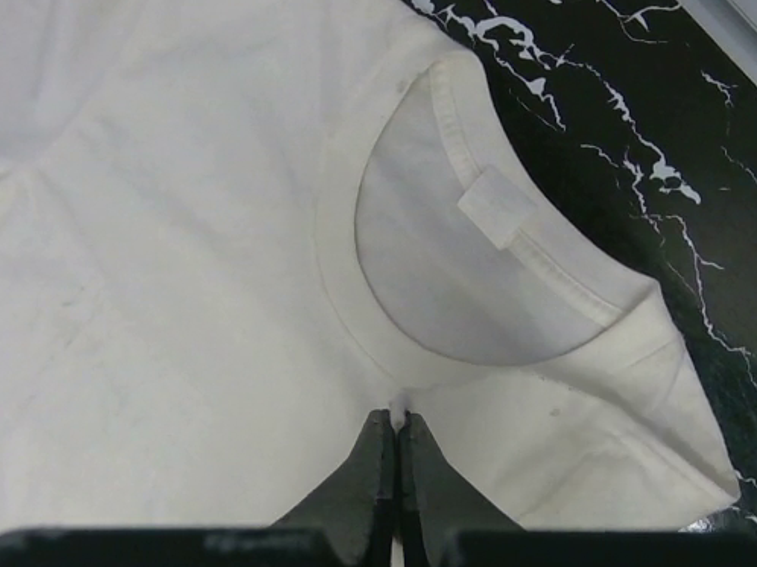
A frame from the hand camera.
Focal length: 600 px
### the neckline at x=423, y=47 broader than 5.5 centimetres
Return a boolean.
true

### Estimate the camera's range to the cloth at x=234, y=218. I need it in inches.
Its depth is about 12.6 inches.

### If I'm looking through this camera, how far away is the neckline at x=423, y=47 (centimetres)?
About 28.6 centimetres from the camera.

